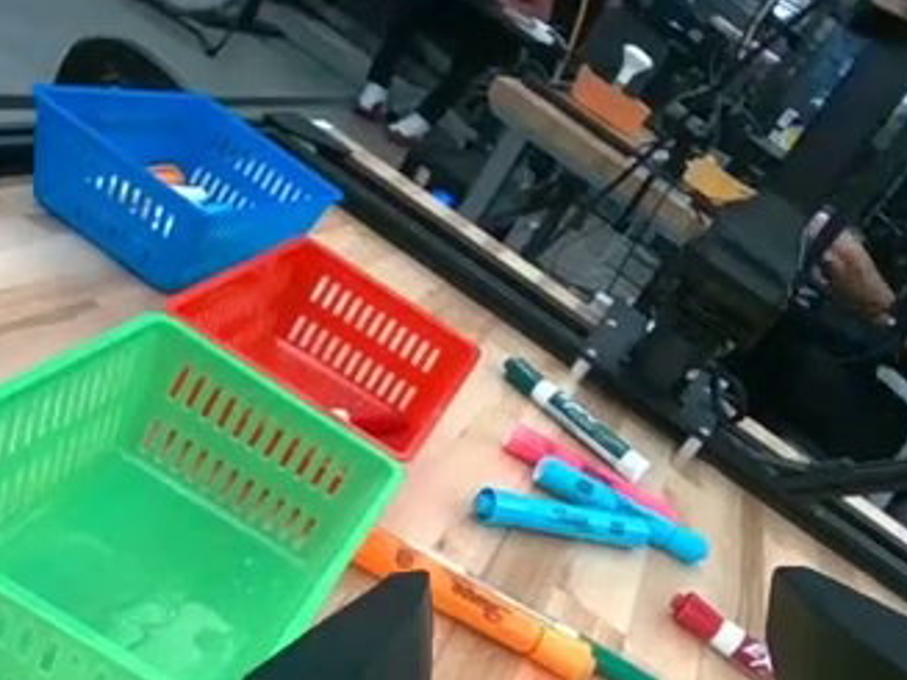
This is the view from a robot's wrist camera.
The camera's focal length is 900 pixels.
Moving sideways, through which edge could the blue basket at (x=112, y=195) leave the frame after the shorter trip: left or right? left
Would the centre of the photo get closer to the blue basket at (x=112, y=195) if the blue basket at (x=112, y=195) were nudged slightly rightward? yes
